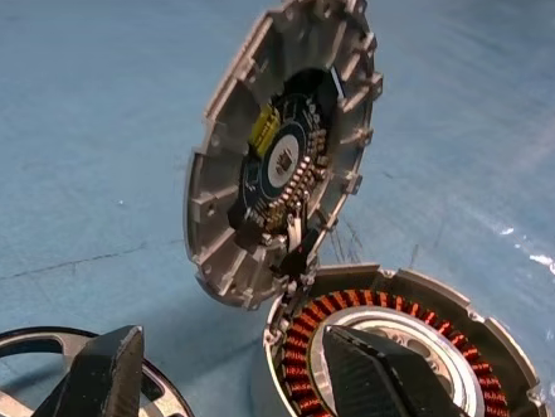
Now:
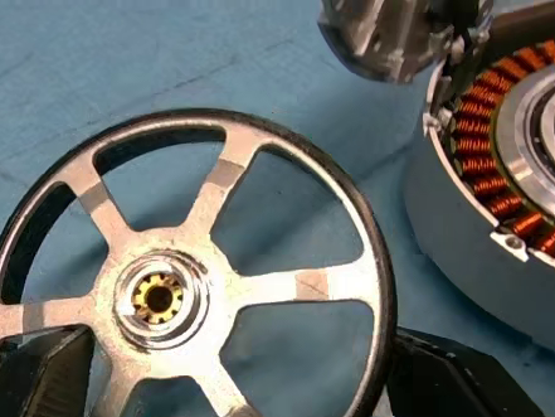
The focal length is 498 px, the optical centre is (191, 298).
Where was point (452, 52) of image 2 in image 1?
[288, 290]
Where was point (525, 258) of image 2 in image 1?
out of view
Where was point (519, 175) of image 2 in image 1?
[320, 384]
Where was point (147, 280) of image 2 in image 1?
out of view
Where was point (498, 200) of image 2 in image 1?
[305, 400]
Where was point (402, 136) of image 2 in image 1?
[255, 331]
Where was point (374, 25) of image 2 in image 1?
[232, 278]
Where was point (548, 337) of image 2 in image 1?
out of view
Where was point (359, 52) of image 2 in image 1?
[221, 293]
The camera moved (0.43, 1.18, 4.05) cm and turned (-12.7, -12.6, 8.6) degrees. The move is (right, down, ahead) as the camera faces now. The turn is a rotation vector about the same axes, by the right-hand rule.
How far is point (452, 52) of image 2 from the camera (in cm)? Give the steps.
Match in image 1: (288, 290)
Lens distortion: too large to triangulate
Estimated depth ≈ 11.5 cm
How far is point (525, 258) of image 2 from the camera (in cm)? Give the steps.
Match in image 1: out of view, so can't triangulate
Estimated depth ≈ 9.6 cm
